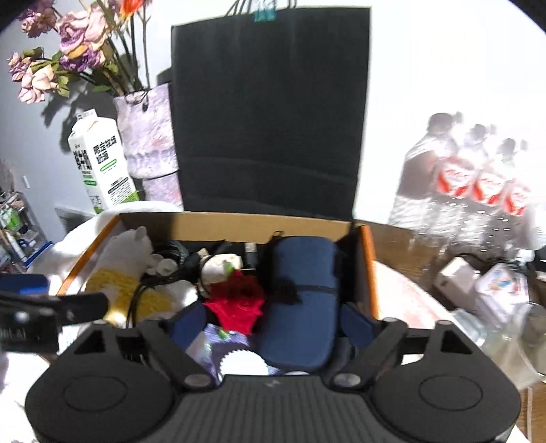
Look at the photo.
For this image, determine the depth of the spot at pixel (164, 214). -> approximately 286 mm
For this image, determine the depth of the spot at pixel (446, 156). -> approximately 289 mm
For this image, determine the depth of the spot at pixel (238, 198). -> approximately 348 mm
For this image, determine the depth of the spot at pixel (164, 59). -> approximately 302 mm
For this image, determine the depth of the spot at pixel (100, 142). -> approximately 316 mm
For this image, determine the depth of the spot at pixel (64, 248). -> approximately 261 mm
